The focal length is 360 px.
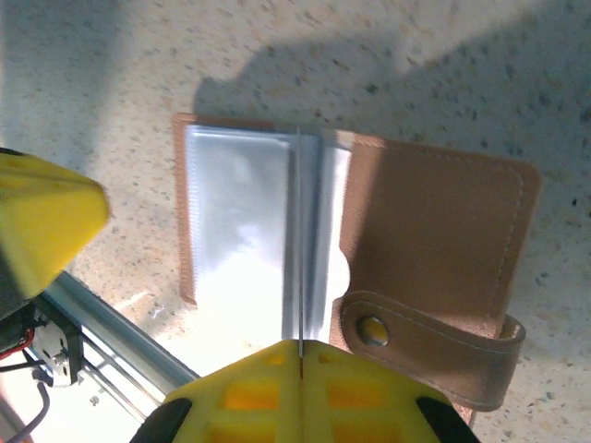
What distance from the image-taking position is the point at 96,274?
27.6 cm

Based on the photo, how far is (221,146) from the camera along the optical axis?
0.152m

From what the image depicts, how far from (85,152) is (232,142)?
148mm

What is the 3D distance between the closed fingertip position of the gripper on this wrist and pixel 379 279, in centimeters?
4.2

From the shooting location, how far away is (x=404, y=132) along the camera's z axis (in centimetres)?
12.4

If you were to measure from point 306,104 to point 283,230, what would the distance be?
5.0 cm

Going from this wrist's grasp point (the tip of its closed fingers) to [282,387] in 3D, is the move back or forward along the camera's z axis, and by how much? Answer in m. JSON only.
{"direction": "back", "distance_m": 0.025}

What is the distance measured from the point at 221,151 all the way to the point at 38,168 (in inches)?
2.64

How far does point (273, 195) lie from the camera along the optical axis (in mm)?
143

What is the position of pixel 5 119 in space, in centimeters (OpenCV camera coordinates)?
(-24.0, -8.7, 29.5)

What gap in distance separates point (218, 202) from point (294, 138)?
1.96 inches

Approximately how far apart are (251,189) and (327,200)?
0.110ft

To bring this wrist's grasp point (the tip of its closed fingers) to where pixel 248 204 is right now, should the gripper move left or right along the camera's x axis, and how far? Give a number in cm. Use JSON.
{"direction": "left", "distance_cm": 2.1}

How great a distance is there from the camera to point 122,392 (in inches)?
12.05

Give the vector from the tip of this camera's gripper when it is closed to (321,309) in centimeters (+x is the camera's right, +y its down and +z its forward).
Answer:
(0.9, 0.0, 5.4)

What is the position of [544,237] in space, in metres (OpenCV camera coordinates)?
(0.076, 0.004, 0.109)

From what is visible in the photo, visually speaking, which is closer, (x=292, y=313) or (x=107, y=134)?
(x=292, y=313)

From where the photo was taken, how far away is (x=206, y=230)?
0.559ft

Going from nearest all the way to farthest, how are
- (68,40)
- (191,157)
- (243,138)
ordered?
(243,138), (191,157), (68,40)

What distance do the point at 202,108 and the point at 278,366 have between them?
5.32 inches

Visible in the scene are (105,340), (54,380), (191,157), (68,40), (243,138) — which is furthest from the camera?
(54,380)

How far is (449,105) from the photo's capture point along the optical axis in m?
0.114

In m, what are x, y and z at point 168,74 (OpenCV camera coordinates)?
(-0.064, -0.075, 0.178)

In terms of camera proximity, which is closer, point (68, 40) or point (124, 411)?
point (68, 40)

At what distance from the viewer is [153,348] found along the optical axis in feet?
0.854

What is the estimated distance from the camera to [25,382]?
18.17 inches

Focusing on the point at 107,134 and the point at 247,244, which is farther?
the point at 107,134
